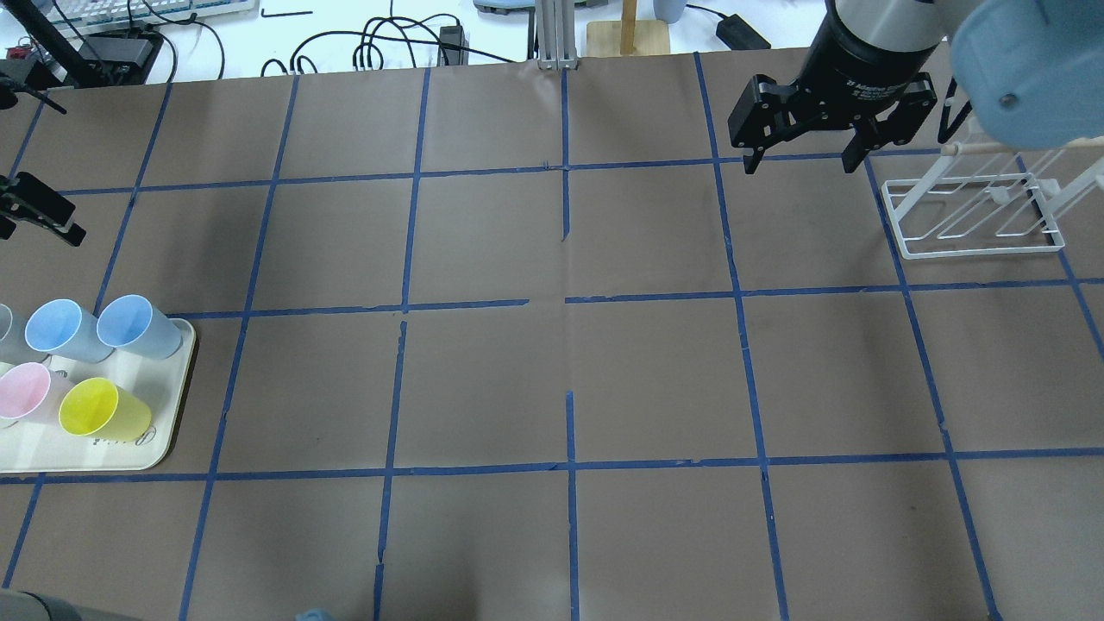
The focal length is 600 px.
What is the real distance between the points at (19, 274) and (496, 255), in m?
0.757
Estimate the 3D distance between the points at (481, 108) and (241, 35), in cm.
62.6
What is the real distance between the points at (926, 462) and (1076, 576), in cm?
19.0
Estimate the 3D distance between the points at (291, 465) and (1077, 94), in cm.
84.6
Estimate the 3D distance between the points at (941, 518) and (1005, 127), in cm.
64.0
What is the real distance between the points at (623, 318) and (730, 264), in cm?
18.4
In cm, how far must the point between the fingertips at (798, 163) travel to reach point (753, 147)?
7.0
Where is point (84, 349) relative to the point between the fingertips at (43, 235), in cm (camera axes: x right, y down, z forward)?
-7.5, 14.1, 15.6
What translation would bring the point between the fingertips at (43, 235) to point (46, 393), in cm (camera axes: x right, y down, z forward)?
-8.3, 19.5, 10.2
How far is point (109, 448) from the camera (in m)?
0.828
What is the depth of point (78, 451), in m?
0.829
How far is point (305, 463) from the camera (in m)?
0.803
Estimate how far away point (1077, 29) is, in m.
0.235
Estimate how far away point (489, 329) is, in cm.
87.0
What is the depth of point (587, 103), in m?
1.035
